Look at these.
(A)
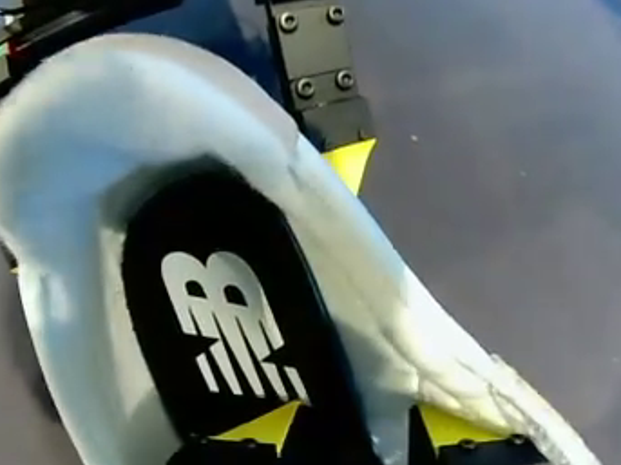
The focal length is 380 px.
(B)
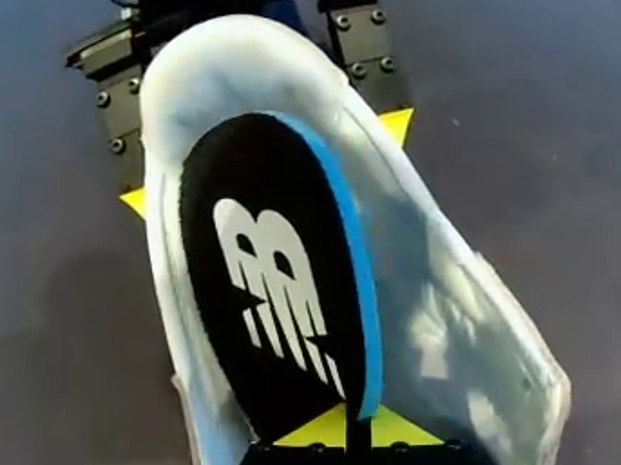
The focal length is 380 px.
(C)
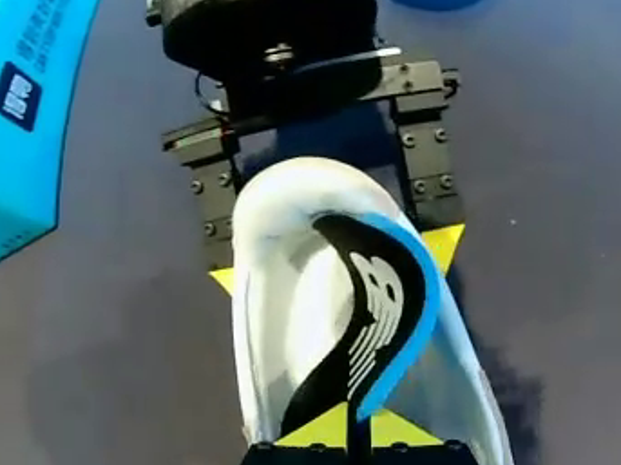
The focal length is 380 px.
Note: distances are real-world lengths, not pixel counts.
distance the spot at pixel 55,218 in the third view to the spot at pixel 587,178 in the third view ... 41.1 cm
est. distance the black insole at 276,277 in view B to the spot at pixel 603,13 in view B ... 33.0 cm
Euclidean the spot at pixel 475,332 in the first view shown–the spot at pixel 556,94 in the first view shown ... 15.3 cm
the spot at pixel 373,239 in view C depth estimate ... 11.4 cm
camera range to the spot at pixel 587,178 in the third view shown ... 19.6 cm
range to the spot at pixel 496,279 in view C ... 19.5 cm
